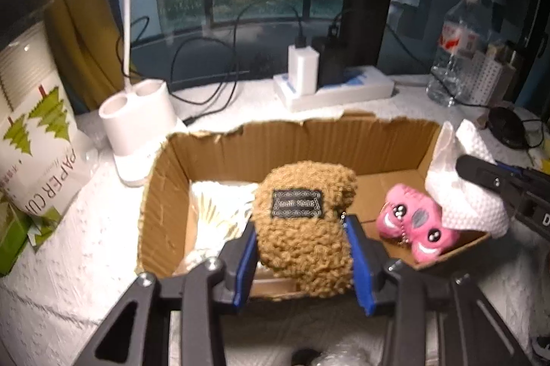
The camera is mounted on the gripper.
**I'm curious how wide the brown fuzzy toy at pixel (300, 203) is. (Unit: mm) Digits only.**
41

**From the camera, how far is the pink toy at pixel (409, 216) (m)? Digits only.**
0.172

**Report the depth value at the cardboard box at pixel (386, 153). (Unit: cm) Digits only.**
22.5

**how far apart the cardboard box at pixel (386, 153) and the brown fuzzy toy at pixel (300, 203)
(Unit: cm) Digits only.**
15.0

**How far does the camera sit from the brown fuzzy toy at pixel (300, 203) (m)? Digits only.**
0.107

